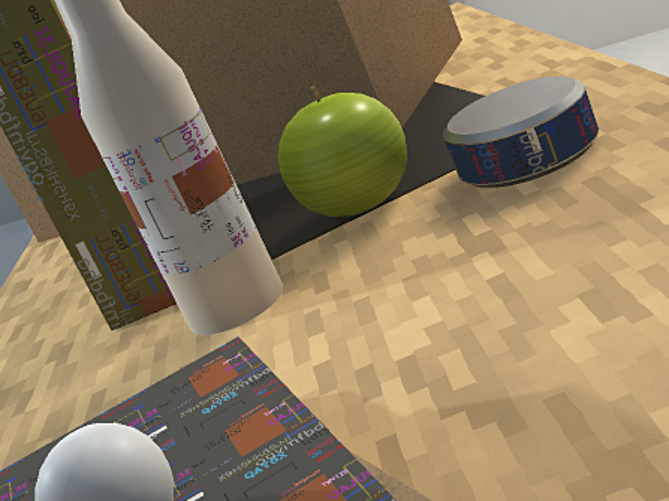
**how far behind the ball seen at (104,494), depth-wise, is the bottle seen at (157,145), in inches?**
9.1

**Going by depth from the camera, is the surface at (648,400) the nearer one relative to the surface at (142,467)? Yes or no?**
no

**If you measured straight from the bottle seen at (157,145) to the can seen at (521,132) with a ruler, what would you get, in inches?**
7.8

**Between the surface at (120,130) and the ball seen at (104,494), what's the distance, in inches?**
10.4

